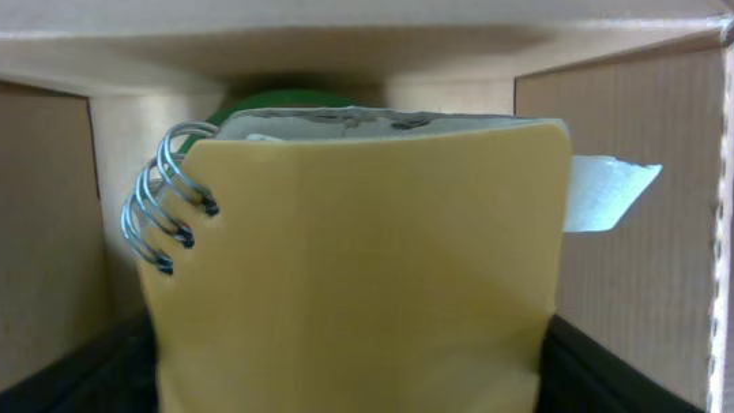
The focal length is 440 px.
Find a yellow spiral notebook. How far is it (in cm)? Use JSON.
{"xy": [350, 278], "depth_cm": 6.9}
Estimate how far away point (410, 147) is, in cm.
6.6
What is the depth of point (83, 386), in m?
0.062
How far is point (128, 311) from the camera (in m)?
0.190
